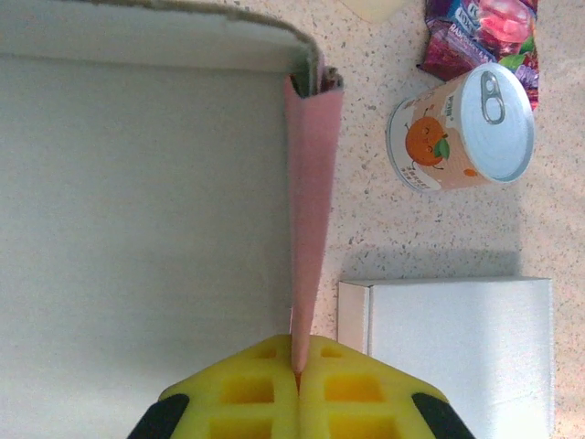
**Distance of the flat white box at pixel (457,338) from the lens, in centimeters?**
Looks like 23.9 centimeters.

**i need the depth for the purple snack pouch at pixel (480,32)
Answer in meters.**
Estimated at 0.280 meters.

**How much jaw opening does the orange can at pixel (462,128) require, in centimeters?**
It measures about 6.8 centimeters.

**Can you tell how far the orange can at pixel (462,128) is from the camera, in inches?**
I'd estimate 8.2 inches.

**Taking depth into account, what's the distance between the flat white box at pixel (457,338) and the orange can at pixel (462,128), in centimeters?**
About 13.7 centimeters, straight-line.

